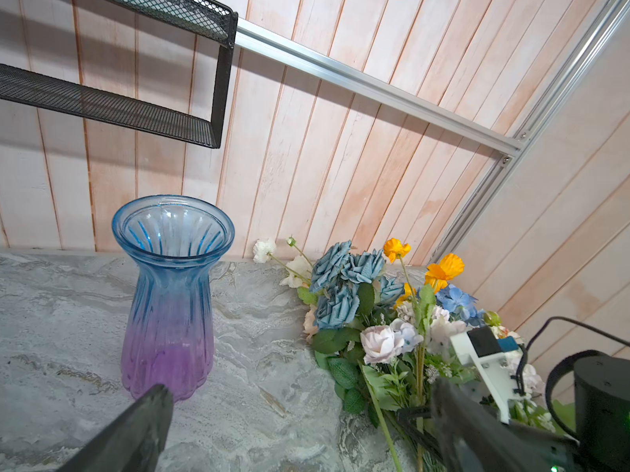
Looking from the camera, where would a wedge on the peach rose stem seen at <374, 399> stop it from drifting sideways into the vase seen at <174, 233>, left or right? left
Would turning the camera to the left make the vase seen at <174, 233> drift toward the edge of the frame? no
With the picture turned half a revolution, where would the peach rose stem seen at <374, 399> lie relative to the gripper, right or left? left
